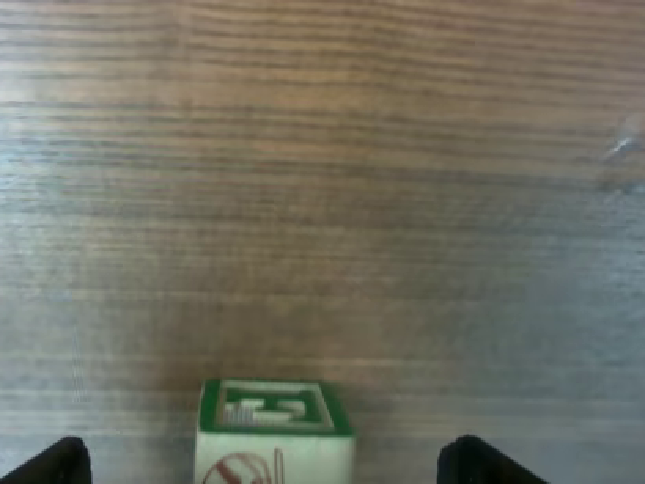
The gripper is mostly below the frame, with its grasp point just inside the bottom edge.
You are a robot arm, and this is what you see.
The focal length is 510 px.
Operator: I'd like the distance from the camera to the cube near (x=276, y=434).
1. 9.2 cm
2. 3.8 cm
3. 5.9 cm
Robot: 1
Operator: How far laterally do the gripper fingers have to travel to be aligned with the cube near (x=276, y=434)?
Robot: 0.1 cm to the right.
